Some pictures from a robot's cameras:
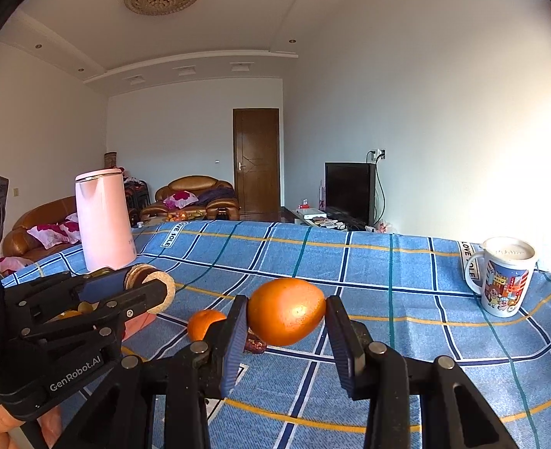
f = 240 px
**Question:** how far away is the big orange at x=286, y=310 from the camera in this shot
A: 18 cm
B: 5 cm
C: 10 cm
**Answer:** C: 10 cm

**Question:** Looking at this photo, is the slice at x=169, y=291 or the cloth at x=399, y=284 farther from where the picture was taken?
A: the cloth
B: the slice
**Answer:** A: the cloth

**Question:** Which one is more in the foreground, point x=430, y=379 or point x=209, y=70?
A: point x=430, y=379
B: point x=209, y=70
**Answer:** A: point x=430, y=379

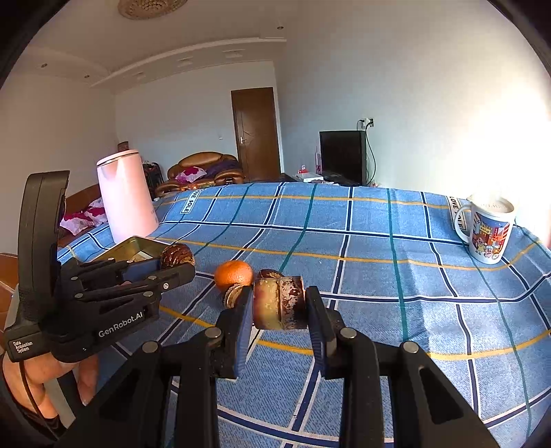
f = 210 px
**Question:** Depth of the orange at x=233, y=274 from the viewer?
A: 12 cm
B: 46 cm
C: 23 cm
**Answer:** C: 23 cm

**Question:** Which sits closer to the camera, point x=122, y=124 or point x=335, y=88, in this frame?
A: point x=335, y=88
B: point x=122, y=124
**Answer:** A: point x=335, y=88

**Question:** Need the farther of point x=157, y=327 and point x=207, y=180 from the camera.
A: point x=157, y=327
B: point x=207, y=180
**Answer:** B: point x=207, y=180

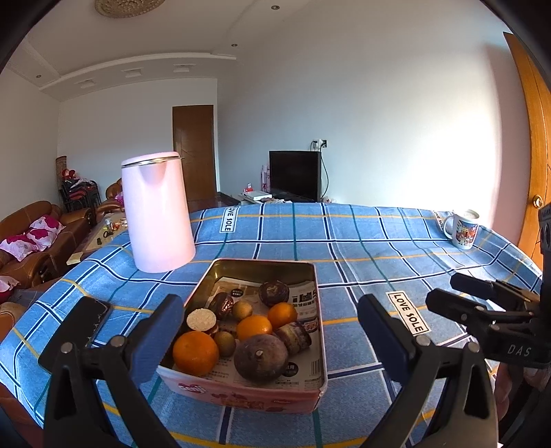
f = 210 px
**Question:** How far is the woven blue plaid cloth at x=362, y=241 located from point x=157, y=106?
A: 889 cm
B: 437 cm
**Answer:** B: 437 cm

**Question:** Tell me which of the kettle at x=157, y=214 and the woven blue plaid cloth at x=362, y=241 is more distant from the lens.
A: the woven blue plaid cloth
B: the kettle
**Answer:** A: the woven blue plaid cloth

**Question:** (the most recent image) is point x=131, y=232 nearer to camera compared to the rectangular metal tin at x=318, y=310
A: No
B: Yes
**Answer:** A: No

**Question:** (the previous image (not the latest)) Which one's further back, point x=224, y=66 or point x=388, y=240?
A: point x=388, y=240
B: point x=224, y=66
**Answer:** B: point x=224, y=66

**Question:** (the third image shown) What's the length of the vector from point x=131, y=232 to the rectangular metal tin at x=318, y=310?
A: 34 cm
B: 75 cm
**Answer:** A: 34 cm

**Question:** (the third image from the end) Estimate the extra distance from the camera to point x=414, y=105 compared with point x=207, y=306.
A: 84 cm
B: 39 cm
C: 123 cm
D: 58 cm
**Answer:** A: 84 cm

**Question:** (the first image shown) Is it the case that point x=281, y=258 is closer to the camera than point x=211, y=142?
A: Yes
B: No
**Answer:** A: Yes

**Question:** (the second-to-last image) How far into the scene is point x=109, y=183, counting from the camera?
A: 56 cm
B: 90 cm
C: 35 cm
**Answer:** C: 35 cm

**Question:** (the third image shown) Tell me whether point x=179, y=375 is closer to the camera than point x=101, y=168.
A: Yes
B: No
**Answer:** A: Yes

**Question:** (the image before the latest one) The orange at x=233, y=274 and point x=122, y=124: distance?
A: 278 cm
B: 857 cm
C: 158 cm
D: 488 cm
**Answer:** D: 488 cm

